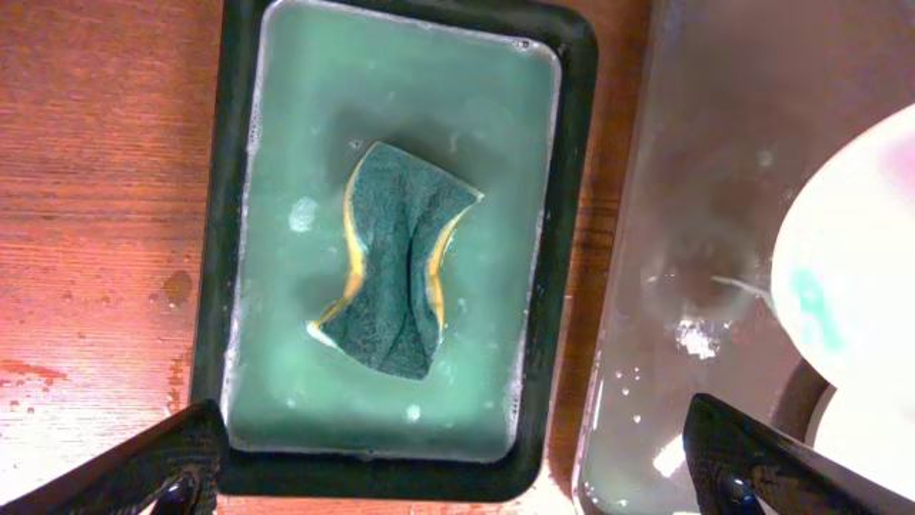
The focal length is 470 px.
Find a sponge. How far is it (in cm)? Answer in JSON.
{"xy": [398, 258], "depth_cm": 25.7}
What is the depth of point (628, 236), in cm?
30.2
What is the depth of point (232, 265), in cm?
25.6
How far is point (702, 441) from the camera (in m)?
0.09
